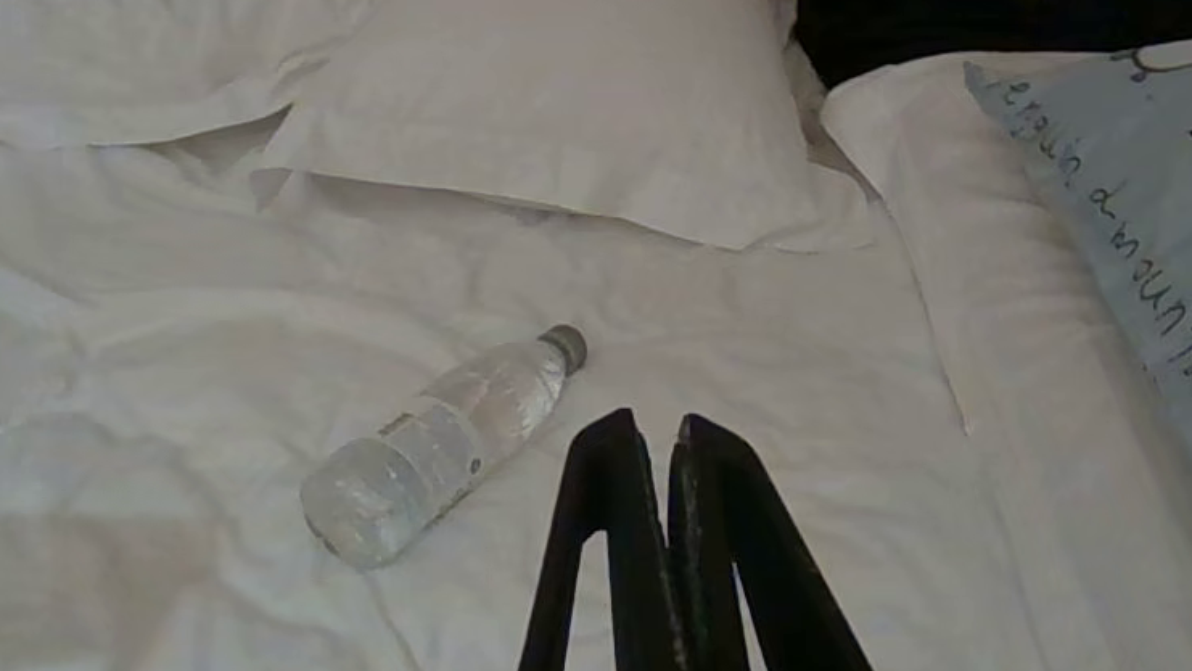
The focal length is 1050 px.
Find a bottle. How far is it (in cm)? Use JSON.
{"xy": [398, 473], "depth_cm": 57.1}
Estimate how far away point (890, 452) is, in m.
0.64
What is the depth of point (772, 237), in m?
0.81
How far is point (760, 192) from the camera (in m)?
0.81
